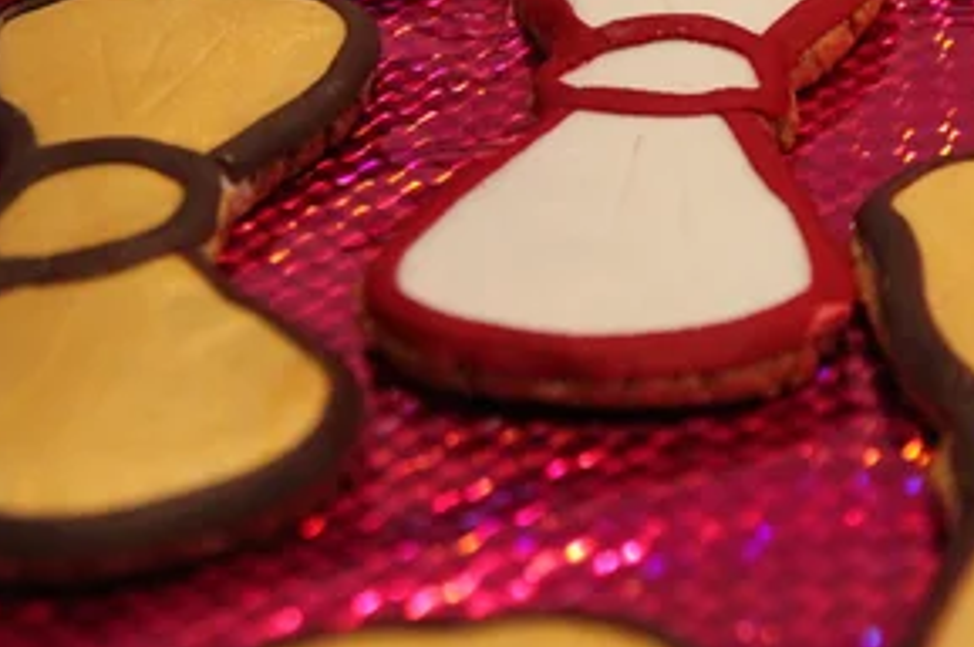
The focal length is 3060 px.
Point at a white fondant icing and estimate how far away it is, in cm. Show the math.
Pixel: (615, 234)
Edge pixels: (399, 264), (793, 220)
Span in the image = sqrt((793 - 399)^2 + (264 - 220)^2) = 396 px
True span: about 4.6 cm
Distance = focal length * true span / span in the image = 3060 * 4.6 / 396 = 35.5 cm
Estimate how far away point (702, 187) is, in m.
0.36
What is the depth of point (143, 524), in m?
0.32
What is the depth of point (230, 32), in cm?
39.1
